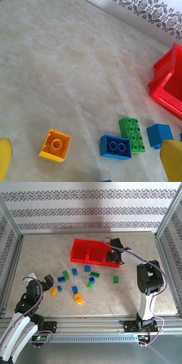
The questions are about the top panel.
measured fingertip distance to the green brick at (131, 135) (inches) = 7.7
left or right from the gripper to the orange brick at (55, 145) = left
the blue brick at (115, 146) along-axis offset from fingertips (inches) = 4.4
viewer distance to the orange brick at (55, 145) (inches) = 7.8
